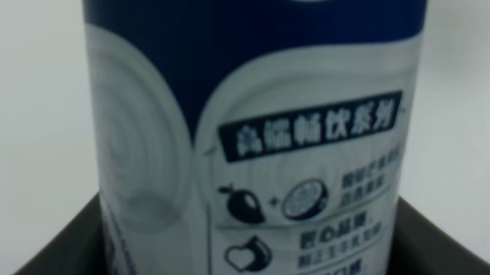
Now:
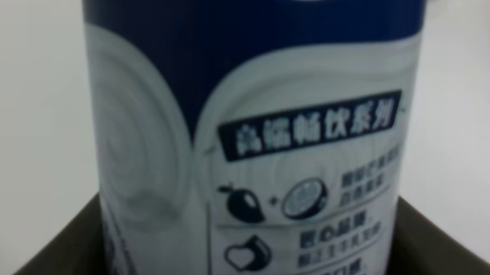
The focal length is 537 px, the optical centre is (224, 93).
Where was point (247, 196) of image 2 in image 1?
moved
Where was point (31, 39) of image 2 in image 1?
out of view
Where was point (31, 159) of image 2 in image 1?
[0, 263]
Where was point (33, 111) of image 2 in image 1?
out of view
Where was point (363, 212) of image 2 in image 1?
moved
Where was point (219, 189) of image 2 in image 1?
moved
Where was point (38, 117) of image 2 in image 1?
out of view
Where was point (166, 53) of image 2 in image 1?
moved
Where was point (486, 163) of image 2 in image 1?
[430, 122]
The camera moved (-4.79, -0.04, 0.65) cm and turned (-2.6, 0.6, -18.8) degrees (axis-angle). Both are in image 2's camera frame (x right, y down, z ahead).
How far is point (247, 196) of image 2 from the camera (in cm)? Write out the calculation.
Match in image 1: it moved, so can't triangulate
Depth: about 7.1 cm
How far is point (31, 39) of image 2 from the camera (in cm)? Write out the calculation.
Match in image 1: out of view, so can't triangulate
Depth: about 35.0 cm
